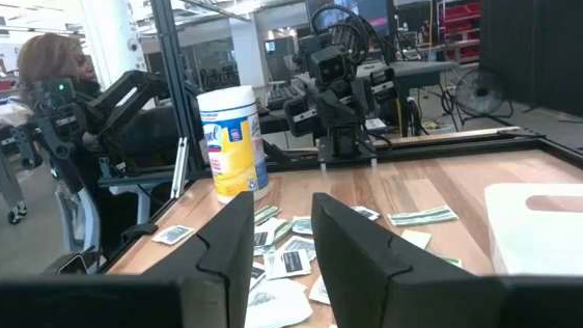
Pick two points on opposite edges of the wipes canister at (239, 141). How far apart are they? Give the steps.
Actual span ≈ 9.6 cm
Edges: (207, 148), (261, 138)
Span in the image = √((261 − 207)² + (148 − 138)²) = 55 px
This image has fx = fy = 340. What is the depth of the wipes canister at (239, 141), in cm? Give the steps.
Distance = focal length × actual span / span in the image = 340 × 9.6 / 55 = 59.3 cm
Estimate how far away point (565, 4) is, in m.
3.066
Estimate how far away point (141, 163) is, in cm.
90.4
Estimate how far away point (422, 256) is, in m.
0.066
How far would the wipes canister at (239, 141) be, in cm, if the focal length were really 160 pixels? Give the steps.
Distance = focal length × actual span / span in the image = 160 × 9.6 / 55 = 27.9 cm
